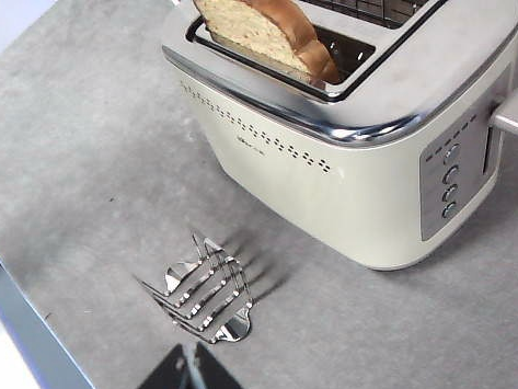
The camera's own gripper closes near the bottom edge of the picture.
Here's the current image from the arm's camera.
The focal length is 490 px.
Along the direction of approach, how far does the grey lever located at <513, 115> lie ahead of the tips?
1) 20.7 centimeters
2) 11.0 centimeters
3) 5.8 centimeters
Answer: 1) 20.7 centimeters
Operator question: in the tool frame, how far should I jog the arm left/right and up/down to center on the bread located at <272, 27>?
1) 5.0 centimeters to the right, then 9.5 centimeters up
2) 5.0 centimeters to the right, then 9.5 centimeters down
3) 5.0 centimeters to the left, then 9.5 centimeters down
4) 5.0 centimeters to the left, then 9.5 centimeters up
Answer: 1) 5.0 centimeters to the right, then 9.5 centimeters up
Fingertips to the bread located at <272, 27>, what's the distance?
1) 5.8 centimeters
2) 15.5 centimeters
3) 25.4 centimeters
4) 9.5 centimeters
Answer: 3) 25.4 centimeters
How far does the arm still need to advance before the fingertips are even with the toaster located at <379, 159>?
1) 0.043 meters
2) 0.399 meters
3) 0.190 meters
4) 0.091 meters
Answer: 3) 0.190 meters
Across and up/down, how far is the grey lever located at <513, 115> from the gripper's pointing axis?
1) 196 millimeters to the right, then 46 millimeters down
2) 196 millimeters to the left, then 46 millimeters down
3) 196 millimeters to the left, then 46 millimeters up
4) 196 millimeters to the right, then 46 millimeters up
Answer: 4) 196 millimeters to the right, then 46 millimeters up
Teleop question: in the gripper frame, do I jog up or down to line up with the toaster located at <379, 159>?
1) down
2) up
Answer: 2) up
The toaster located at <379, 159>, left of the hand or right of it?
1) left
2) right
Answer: 2) right
